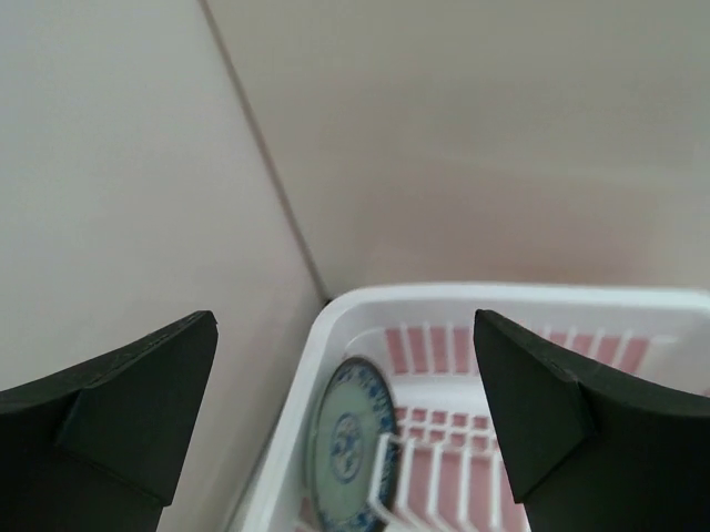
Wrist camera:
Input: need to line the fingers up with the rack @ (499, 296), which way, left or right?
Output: Right
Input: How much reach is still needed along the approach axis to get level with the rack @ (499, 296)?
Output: Approximately 11.9 cm
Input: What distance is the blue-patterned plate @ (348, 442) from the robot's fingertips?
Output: Approximately 23.8 cm
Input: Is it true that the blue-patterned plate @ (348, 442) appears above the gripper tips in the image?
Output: No
